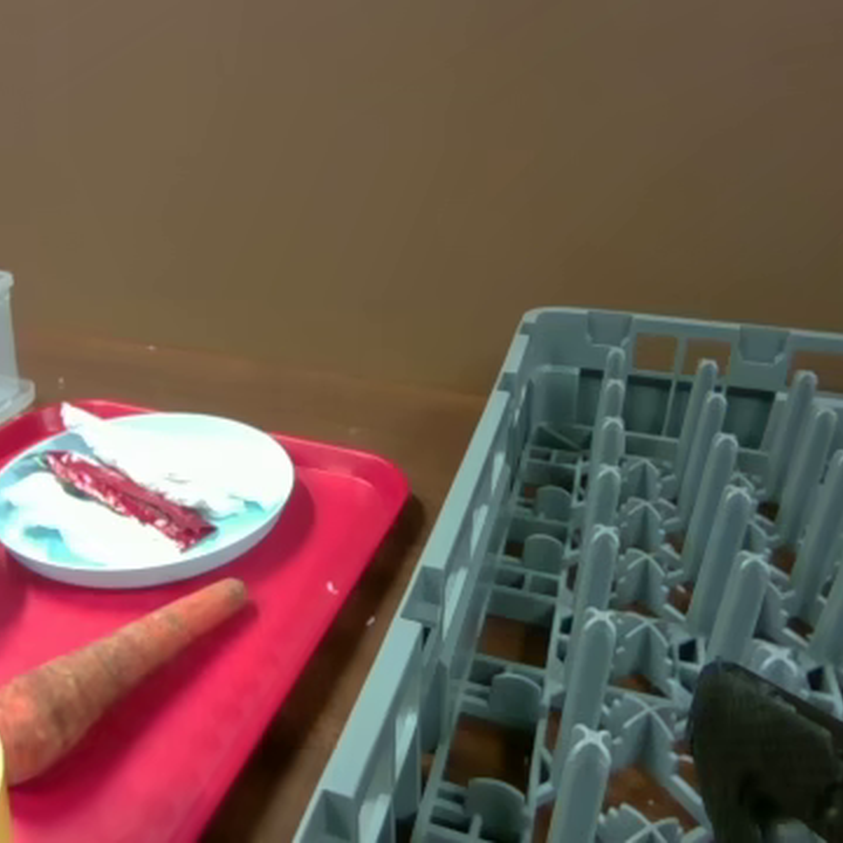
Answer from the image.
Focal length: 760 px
the carrot @ 115,668 side relative to gripper (left/right) - Left.
